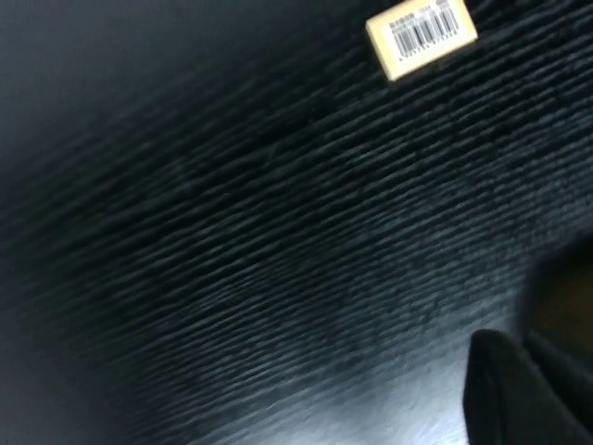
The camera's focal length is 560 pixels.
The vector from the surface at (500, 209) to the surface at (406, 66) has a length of 2.7 inches.
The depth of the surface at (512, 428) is 3.1 inches.
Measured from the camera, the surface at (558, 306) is 9.2 inches away.
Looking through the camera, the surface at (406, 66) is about 8.7 inches away.
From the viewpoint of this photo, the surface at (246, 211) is 9.4 inches away.
